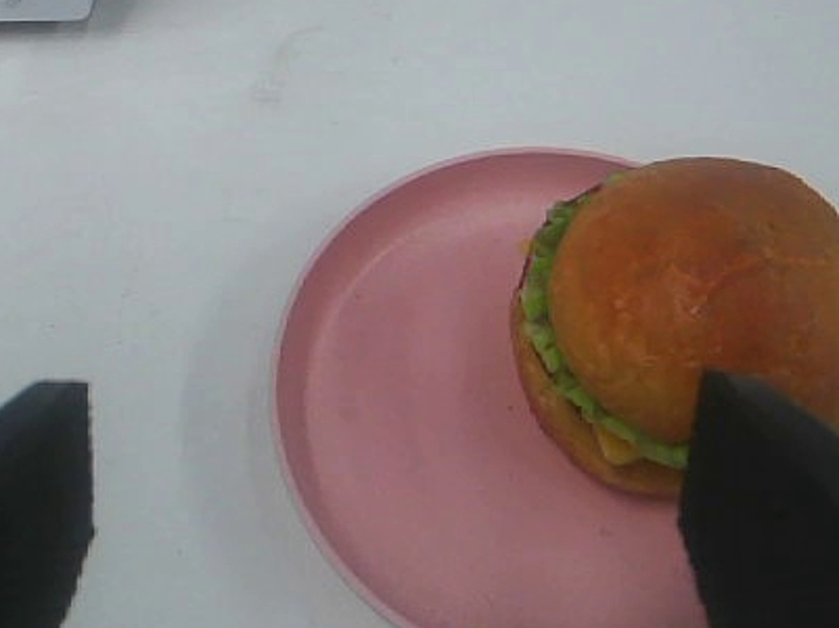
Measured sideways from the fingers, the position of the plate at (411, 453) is 1.2 centimetres right.
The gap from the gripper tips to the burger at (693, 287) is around 21.0 centimetres.
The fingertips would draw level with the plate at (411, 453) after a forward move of 21.5 centimetres.
